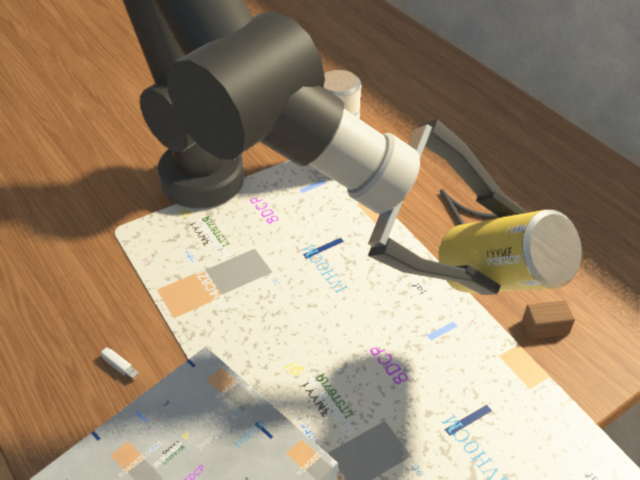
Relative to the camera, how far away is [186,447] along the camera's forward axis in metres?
0.650

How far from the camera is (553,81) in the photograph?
110.9 centimetres

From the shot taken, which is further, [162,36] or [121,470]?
[162,36]

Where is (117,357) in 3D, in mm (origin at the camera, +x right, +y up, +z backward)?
(-208, -121, -784)

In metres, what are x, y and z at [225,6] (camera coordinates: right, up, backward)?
(-0.071, 0.176, -0.574)

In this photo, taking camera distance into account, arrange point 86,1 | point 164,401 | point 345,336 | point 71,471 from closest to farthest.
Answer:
1. point 71,471
2. point 164,401
3. point 345,336
4. point 86,1

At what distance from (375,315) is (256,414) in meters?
0.212

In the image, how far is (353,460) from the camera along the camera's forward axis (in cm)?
71.5

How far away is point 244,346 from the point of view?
805 millimetres

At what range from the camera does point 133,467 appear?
63.7 cm

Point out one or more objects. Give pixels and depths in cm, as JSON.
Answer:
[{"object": "can", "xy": [516, 250], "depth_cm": 62.8}, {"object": "plug", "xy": [119, 363], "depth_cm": 77.9}]

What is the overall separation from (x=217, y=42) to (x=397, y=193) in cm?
18.1

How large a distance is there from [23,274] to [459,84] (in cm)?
66.7

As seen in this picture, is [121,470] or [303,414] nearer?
[121,470]

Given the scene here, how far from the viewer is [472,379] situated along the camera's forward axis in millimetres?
777

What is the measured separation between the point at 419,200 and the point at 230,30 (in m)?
0.456

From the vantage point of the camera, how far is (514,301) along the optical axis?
0.850m

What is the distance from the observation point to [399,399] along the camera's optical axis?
76.1 centimetres
